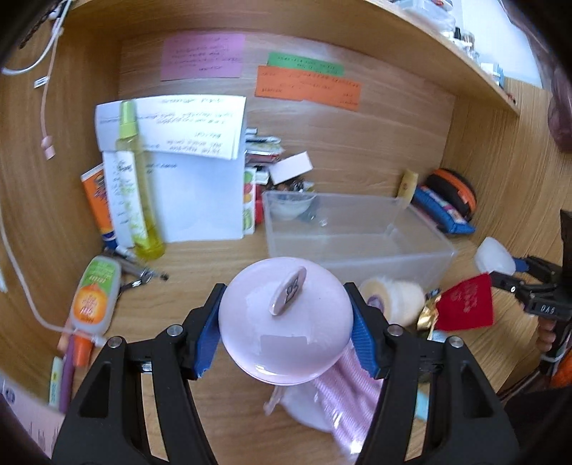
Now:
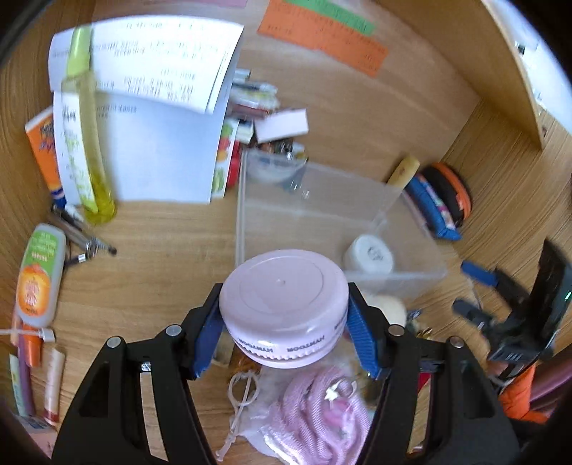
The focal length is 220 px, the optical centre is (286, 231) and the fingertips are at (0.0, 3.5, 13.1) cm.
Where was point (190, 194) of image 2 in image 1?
[225, 231]
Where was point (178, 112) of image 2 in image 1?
[210, 165]
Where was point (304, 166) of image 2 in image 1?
[315, 197]
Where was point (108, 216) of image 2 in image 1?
[158, 253]
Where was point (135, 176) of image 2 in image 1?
[178, 220]
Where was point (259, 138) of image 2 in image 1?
[275, 181]
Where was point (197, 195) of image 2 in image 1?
[232, 232]
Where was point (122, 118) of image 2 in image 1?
[165, 173]
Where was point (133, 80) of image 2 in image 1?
[174, 142]
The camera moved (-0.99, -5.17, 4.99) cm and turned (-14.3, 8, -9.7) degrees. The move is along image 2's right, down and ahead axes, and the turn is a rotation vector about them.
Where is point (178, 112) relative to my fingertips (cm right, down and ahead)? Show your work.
Same point in image 1: (210, 165)
Lens distortion: too large to triangulate
Estimated depth ≈ 17.3 cm
Right of the camera ≈ -10.5 cm
Down from the camera ≈ -11.6 cm
From the fingertips = (right, down, depth) - fingertips = (-10.5, -11.6, 17.3) - (0.0, 3.5, 13.1) = (-10.5, -15.1, 4.2) cm
Would closing now pinch that exact spot? no
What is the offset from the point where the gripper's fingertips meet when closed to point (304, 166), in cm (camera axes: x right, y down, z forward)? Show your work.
Same point in image 1: (315, 197)
Lens distortion: small
Corrected for the turn = (315, 197) rotated by (14.3, -8, 9.7) degrees = (296, 141)
Disparity in y = 141 - 166 = -25 px
Pixels from centre = 141 - 231 = -90 px
Depth = (focal length * move down - pixels from centre * move ahead) / disparity = (220 * (-5.17) - (-90) * 4.99) / (-25) = (-1137.4 - (-449.1)) / (-25) = -688.3 / (-25) = 27.5 cm
Right of the camera ≈ 2.2 cm
Down from the camera ≈ -8.5 cm
From the fingertips = (right, down, depth) - fingertips = (2.2, -8.5, 27.5) - (0.0, 3.5, 13.1) = (2.2, -12.0, 14.4) cm
Would closing now pinch that exact spot? no
